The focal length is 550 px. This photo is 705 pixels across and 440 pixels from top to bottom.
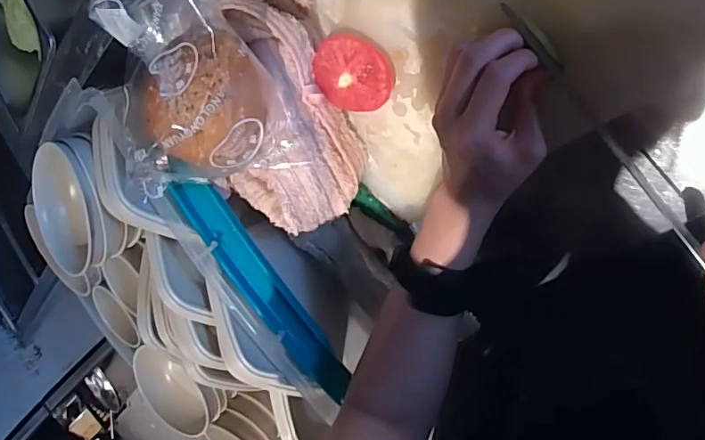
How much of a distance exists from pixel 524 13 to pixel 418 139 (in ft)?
0.438

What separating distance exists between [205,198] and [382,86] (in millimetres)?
170

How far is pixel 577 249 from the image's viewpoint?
451mm

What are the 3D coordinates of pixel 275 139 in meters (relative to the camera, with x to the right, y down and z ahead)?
(-0.059, -0.057, 0.408)

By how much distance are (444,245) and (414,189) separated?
77mm

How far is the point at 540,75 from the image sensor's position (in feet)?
1.064

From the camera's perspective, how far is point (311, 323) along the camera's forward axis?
465mm

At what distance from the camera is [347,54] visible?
40.2 cm

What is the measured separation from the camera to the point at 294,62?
0.399 metres

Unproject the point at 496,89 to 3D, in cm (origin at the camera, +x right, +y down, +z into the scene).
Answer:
(8.5, -7.8, 31.1)

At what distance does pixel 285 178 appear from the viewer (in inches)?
16.61

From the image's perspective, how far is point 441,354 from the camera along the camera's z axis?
1.342 ft

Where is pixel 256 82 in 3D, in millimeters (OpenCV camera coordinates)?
(-71, -91, 373)

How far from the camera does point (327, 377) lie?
0.467m

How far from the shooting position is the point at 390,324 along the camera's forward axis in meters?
0.407
